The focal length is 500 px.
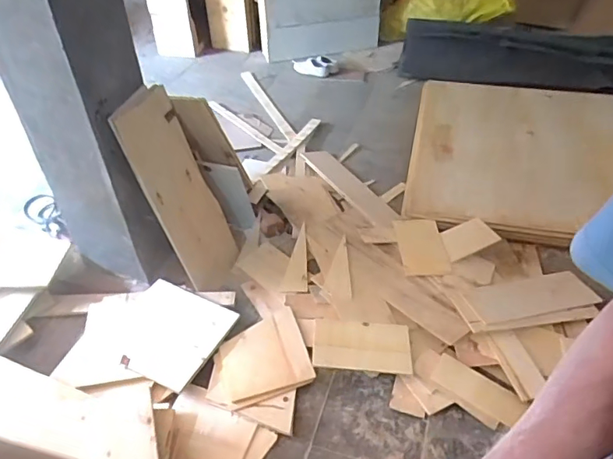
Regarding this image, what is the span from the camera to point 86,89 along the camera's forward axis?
1.354 meters

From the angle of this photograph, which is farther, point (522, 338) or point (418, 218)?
point (418, 218)

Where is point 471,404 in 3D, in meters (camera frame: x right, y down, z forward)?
(0.476, 0.506, 1.430)

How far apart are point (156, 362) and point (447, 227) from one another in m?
1.150

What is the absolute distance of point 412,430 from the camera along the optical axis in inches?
54.62

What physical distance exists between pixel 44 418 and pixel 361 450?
83.8 centimetres

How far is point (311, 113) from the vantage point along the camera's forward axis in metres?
2.653

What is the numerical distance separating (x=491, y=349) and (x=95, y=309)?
1.309 metres

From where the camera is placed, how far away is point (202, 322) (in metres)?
1.645

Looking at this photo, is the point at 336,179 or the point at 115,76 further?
the point at 336,179

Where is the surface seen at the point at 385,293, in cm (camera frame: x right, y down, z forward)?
(26.1, 21.3, 165.3)

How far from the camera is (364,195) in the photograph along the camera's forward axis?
7.124ft

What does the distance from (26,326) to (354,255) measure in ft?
3.694

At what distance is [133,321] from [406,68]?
2.001 meters

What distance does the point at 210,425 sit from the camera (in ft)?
4.638

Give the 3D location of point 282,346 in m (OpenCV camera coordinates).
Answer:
(-0.075, 0.364, 1.553)

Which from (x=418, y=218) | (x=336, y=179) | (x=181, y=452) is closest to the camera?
(x=181, y=452)

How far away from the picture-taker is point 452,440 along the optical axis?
135.9 centimetres

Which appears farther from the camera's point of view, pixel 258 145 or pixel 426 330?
pixel 258 145

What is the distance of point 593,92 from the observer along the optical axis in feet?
8.038

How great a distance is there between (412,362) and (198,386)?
65.4 cm

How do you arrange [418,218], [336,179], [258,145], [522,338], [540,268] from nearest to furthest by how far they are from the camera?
[522,338] → [540,268] → [418,218] → [336,179] → [258,145]

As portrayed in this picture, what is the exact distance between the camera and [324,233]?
187.3cm
